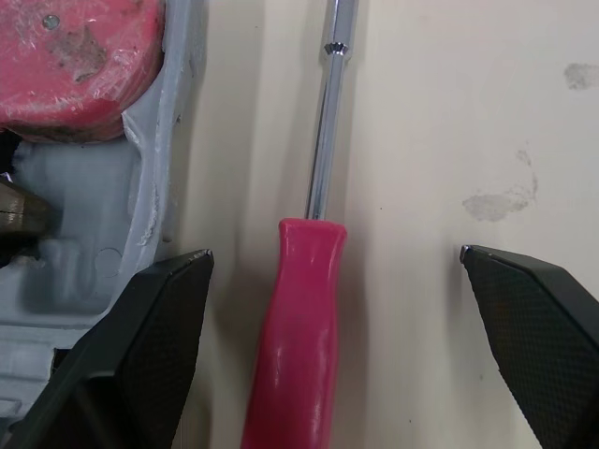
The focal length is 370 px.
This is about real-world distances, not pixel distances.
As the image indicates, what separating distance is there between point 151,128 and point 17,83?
0.036 m

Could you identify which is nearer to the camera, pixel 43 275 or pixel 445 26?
pixel 43 275

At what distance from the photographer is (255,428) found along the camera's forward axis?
8.2cm

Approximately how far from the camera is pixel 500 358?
8.4 cm

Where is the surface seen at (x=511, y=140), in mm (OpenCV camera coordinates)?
(65, -26, 113)

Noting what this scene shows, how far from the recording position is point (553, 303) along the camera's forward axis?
64 millimetres

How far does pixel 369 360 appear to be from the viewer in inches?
4.00

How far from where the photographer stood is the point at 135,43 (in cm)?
9.3

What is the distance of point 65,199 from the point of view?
102 millimetres

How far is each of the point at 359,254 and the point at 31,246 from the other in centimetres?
8.9

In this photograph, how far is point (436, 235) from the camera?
0.108 metres

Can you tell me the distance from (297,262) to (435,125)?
6.3 cm

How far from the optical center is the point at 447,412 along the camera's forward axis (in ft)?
0.325

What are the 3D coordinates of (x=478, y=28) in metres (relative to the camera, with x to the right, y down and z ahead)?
(0.058, -0.065, 0.120)

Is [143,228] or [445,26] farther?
[445,26]

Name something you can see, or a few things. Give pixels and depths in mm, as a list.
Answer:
- red-handled screwdriver (301,309): 88 mm
